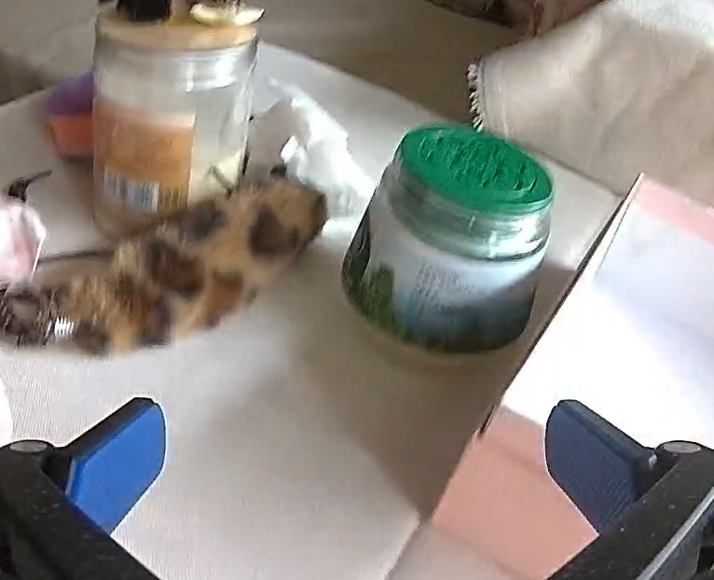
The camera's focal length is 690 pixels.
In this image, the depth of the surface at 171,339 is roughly 28 centimeters.
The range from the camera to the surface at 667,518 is 7 centimeters.
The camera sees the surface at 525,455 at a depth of 20 centimeters.
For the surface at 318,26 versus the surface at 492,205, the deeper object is the surface at 318,26.
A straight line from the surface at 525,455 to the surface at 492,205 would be 10 centimeters long.
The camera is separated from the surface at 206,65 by 28 centimeters.
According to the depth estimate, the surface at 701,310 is 35 centimeters from the camera.
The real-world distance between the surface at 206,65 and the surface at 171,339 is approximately 12 centimeters.
